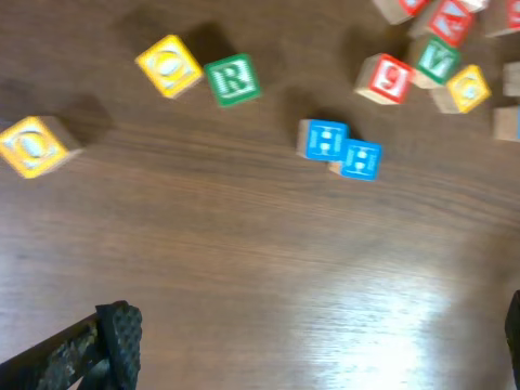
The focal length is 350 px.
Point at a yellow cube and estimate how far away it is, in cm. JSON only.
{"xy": [36, 145], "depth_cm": 22.7}
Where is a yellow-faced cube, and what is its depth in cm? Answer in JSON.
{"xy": [166, 61], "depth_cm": 23.6}
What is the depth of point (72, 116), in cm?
25.5
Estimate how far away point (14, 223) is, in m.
0.261
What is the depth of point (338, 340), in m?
0.355
